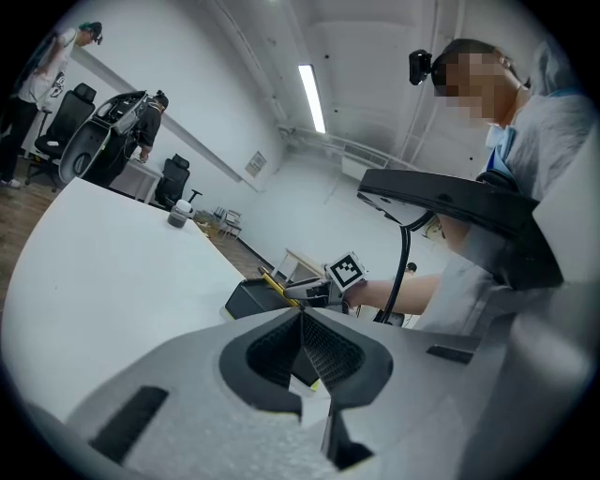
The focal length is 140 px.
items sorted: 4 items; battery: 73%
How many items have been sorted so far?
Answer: So far, 4 items have been sorted.
How far off is the spot at pixel (320, 195) from the spot at (272, 280)?
Answer: 11 ft.
Estimate how far the spot at pixel (205, 305) lies from the spot at pixel (329, 211) in the physical scene.
Answer: 10 ft.
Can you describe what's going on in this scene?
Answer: This is a wide, tilted fisheye view of a white-walled room, with a gripper's dark jaws close to the camera. A person wearing a head-mounted device is on the right, reaching toward a gadget with a black-and-white square marker on it. Two more people stand at the back left near black office chairs.
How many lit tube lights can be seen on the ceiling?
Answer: There is one lit tube light on the ceiling.
ok so the spot at pixel (234, 167) and the spot at (272, 280), which one is further away from the camera in this shot
Answer: The spot at pixel (234, 167).
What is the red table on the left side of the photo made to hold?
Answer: The table on the left isn't red; it has a white top, and what it's made to hold isn't clear.
